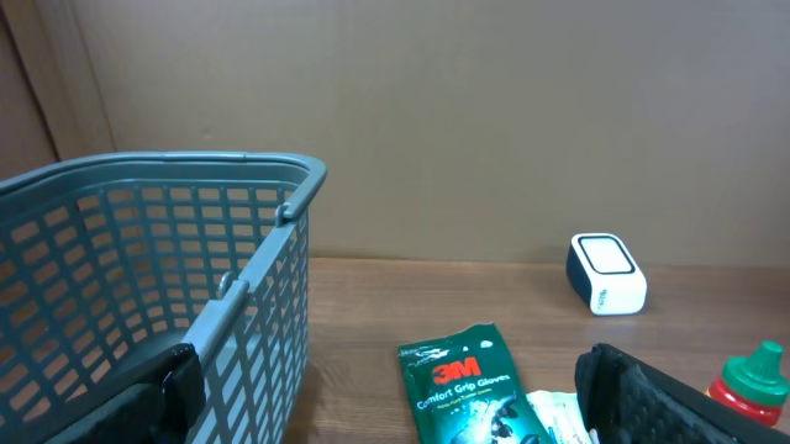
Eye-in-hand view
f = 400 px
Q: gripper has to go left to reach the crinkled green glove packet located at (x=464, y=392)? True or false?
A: false
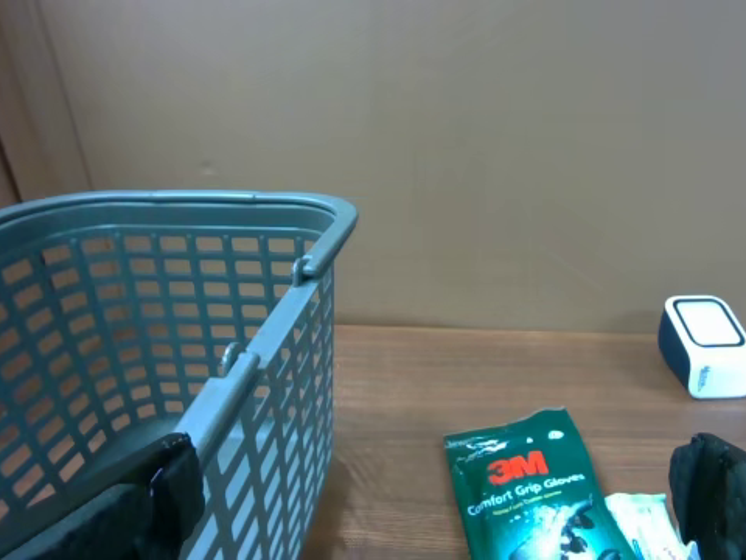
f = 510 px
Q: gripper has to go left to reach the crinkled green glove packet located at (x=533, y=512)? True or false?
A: false
